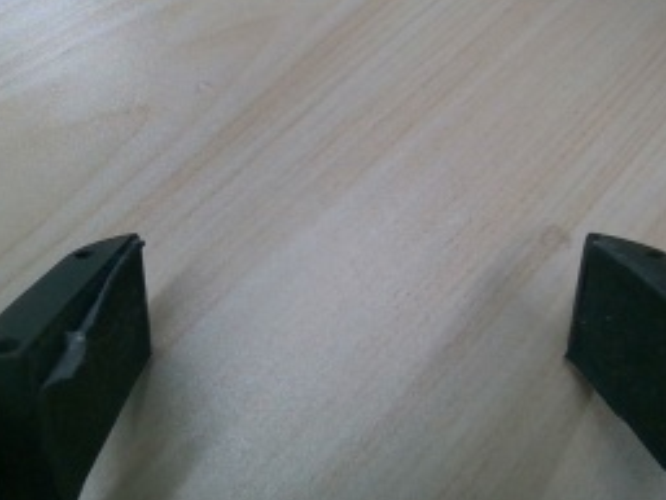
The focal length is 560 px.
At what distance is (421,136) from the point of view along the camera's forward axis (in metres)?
0.130

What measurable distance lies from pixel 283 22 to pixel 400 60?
0.033m

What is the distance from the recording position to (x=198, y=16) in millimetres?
145

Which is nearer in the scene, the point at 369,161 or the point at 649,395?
the point at 649,395

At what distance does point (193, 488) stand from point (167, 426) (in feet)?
0.038

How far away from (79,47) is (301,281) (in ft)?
0.282

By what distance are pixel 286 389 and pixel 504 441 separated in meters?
0.039

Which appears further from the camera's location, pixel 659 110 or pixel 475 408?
pixel 659 110

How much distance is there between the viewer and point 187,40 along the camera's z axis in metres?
0.141

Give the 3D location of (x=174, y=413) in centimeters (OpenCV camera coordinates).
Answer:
(-2.8, 2.9, 10.0)

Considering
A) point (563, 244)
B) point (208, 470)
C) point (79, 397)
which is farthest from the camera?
point (563, 244)

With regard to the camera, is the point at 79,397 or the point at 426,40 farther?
the point at 426,40

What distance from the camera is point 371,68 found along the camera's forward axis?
0.455 ft

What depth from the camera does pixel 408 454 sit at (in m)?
0.099

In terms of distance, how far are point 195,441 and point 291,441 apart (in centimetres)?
1.7

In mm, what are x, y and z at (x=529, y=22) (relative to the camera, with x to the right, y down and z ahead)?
(52, -60, 148)

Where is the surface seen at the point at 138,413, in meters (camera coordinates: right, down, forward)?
(-0.035, 0.029, 0.099)

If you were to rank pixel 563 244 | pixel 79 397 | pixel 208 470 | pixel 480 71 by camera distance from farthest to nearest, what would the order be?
pixel 480 71, pixel 563 244, pixel 208 470, pixel 79 397

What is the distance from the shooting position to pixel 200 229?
11.6cm

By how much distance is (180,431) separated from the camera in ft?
0.323

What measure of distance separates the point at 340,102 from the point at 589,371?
0.078m

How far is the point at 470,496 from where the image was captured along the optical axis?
96 mm

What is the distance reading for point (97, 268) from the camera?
77 mm
